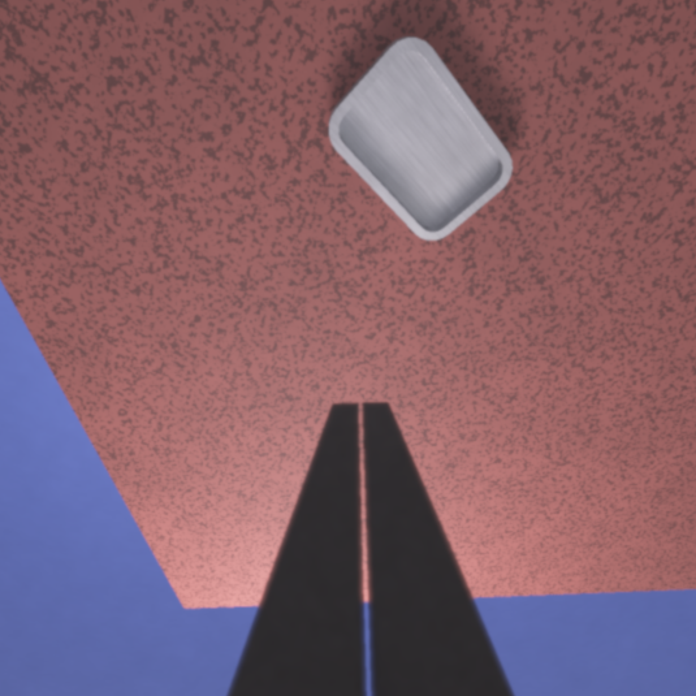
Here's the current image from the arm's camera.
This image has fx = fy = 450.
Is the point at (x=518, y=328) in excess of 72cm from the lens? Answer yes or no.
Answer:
no
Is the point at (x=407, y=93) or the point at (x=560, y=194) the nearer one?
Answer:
the point at (x=407, y=93)
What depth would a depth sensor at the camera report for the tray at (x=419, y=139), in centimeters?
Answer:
approximately 23.8cm
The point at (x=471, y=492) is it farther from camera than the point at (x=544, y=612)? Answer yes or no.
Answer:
no
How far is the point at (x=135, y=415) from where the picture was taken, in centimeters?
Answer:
approximately 35.9cm
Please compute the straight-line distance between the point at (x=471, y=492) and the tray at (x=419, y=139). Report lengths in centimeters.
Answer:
approximately 32.8cm
